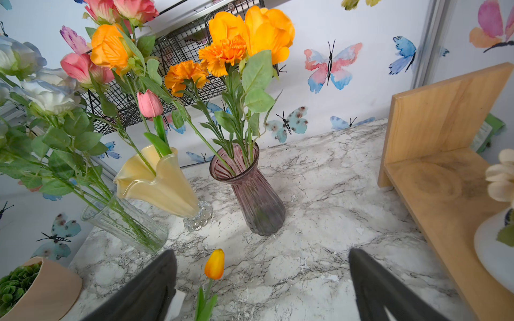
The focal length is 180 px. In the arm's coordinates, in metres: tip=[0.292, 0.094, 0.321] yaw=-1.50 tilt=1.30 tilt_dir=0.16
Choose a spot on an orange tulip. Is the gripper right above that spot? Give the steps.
Orange tulip: at (215, 265)
Where the gripper would land: below the image
Error right in the image ≈ -0.187 m
Error up in the image ≈ 0.101 m
Image right, in the arm's axes = (cos(yaw), sin(yaw)) = (cos(-1.50), sin(-1.50)) = (0.071, -0.997)
Image up, in the arm's axes = (-sin(yaw), cos(yaw)) = (0.997, 0.071)
Move = error right × image right + error up × image up = -0.187 × (0.071, -0.997) + 0.101 × (0.997, 0.071) = (0.087, 0.194) m
Target = tip + move = (0.292, 0.094) + (0.087, 0.194) = (0.379, 0.288) m
Length of the move = √(0.087² + 0.194²) = 0.213 m
Lined up (within 0.02 m)? 0.213 ≥ 0.02, so no
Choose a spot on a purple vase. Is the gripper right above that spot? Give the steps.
Purple vase: at (261, 204)
Where the gripper would land: below the image
Error right in the image ≈ -0.066 m
Error up in the image ≈ 0.181 m
Image right, in the arm's axes = (cos(yaw), sin(yaw)) = (cos(-1.50), sin(-1.50)) = (0.071, -0.997)
Image up, in the arm's axes = (-sin(yaw), cos(yaw)) = (0.997, 0.071)
Move = error right × image right + error up × image up = -0.066 × (0.071, -0.997) + 0.181 × (0.997, 0.071) = (0.176, 0.079) m
Target = tip + move = (0.292, 0.094) + (0.176, 0.079) = (0.468, 0.173) m
Length of the move = √(0.176² + 0.079²) = 0.193 m
Lined up (within 0.02 m)? 0.193 ≥ 0.02, so no
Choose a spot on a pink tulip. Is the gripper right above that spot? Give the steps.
Pink tulip: at (150, 106)
Where the gripper would land: below the image
Error right in the image ≈ -0.199 m
Error up in the image ≈ 0.255 m
Image right, in the arm's axes = (cos(yaw), sin(yaw)) = (cos(-1.50), sin(-1.50)) = (0.071, -0.997)
Image up, in the arm's axes = (-sin(yaw), cos(yaw)) = (0.997, 0.071)
Move = error right × image right + error up × image up = -0.199 × (0.071, -0.997) + 0.255 × (0.997, 0.071) = (0.240, 0.217) m
Target = tip + move = (0.292, 0.094) + (0.240, 0.217) = (0.532, 0.311) m
Length of the move = √(0.240² + 0.217²) = 0.324 m
Lined up (within 0.02 m)? 0.324 ≥ 0.02, so no
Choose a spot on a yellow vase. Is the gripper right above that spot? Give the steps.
Yellow vase: at (165, 190)
Where the gripper would land: below the image
Error right in the image ≈ -0.255 m
Error up in the image ≈ 0.202 m
Image right, in the arm's axes = (cos(yaw), sin(yaw)) = (cos(-1.50), sin(-1.50)) = (0.071, -0.997)
Image up, in the arm's axes = (-sin(yaw), cos(yaw)) = (0.997, 0.071)
Move = error right × image right + error up × image up = -0.255 × (0.071, -0.997) + 0.202 × (0.997, 0.071) = (0.183, 0.269) m
Target = tip + move = (0.292, 0.094) + (0.183, 0.269) = (0.475, 0.363) m
Length of the move = √(0.183² + 0.269²) = 0.325 m
Lined up (within 0.02 m)? 0.325 ≥ 0.02, so no
